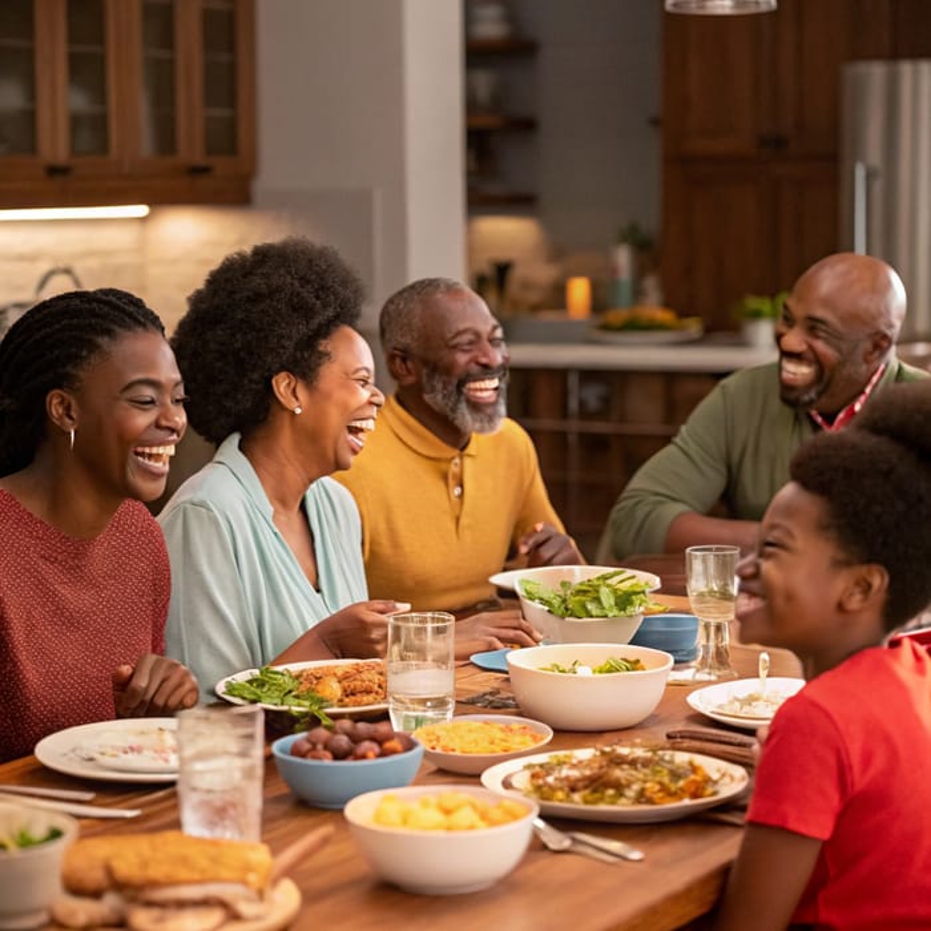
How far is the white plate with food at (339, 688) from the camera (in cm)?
225.2
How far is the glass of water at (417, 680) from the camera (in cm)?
216.8
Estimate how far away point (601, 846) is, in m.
1.76
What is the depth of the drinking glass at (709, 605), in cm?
258.4
